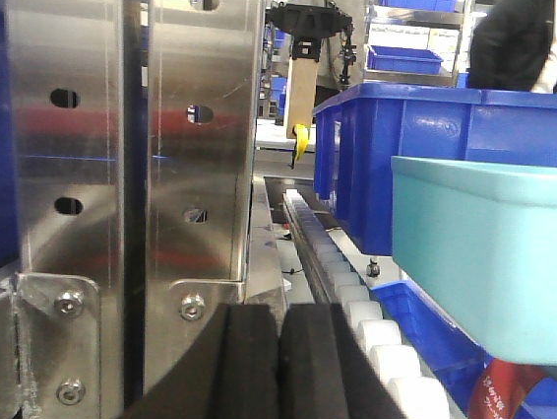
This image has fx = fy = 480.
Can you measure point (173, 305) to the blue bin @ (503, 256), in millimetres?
175 mm
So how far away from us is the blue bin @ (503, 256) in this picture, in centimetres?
26 cm
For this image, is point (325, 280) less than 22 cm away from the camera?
no
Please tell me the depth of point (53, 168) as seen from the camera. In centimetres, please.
22 cm
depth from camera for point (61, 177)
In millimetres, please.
218 mm
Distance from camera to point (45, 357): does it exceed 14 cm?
yes
